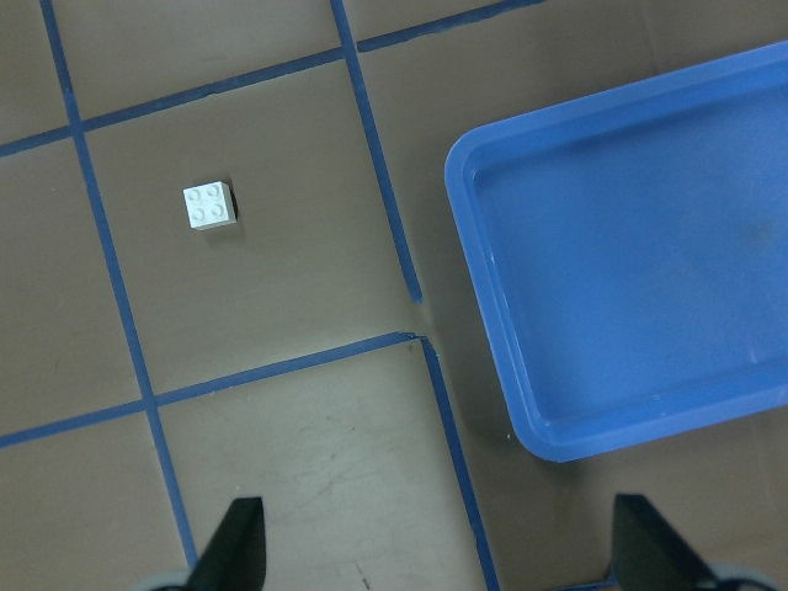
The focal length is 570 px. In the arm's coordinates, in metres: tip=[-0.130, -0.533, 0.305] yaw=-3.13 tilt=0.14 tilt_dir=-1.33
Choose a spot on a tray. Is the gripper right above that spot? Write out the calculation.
Tray: pixel (622, 212)
Spot straight below the gripper: (428, 376)
Error right in the picture ≈ 0.161 m
Error up in the picture ≈ 0.131 m
Picture right, in the arm's axes = (cos(yaw), sin(yaw)) = (cos(-3.13), sin(-3.13)) = (-1.000, -0.012)
Picture up, in the arm's axes = (-sin(yaw), cos(yaw)) = (0.012, -1.000)
Move = error right × picture right + error up × picture up = 0.161 × (-1.000, -0.012) + 0.131 × (0.012, -1.000) = (-0.159, -0.133) m
New position = tip + move = (-0.130, -0.533) + (-0.159, -0.133) = (-0.289, -0.666) m
Distance to move = √((-0.159)² + (-0.133)²) = 0.207 m
Lined up (within 0.02 m)? 0.207 ≥ 0.02, so no
